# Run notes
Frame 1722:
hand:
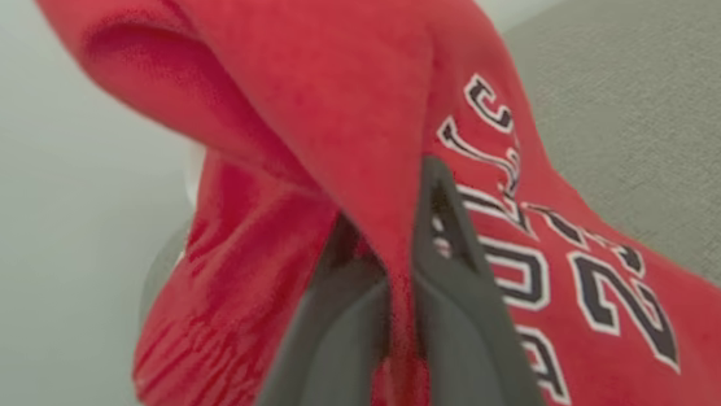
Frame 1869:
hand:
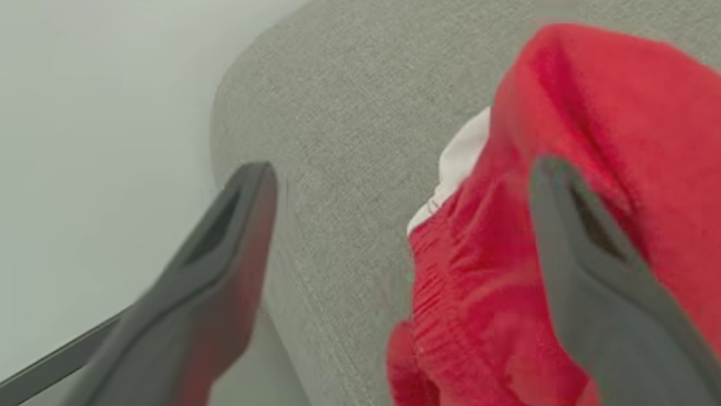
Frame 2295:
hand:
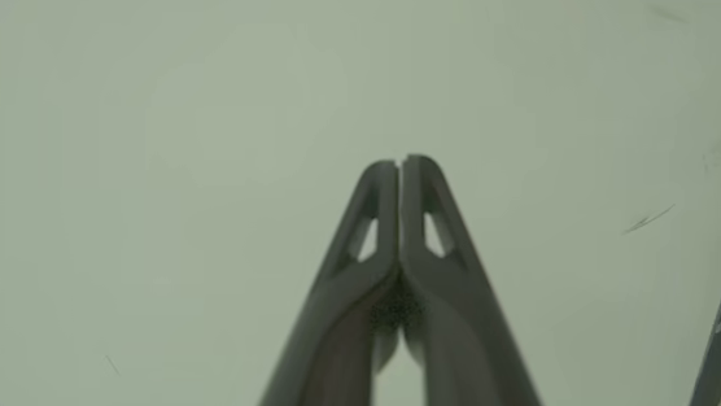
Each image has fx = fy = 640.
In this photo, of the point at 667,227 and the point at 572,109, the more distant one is the point at 667,227.
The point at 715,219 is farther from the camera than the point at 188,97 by 165 mm.
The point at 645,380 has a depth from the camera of 908 mm.
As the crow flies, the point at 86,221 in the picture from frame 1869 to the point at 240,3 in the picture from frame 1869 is 279 mm.
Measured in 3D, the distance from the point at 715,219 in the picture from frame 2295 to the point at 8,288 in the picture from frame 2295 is 757 mm.
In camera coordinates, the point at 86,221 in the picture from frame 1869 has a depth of 652 mm.
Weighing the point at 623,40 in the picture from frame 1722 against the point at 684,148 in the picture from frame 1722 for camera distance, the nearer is the point at 684,148 in the picture from frame 1722.
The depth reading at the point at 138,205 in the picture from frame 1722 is 534 mm.
